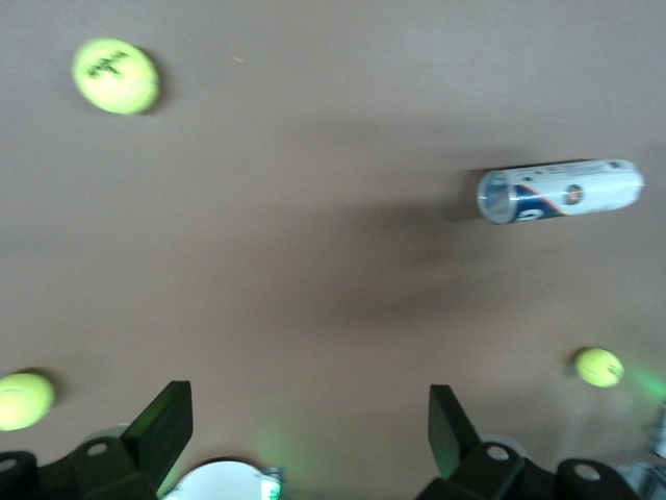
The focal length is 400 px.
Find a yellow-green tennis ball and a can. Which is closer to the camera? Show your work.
Yellow-green tennis ball: at (114, 75), depth ≈ 37.3 cm
Can: at (569, 188), depth ≈ 52.8 cm
Compare the depths: 37.3 < 52.8
Closer to the camera: yellow-green tennis ball
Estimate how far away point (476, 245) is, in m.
0.614
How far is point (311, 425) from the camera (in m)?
0.676
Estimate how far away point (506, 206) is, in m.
0.527
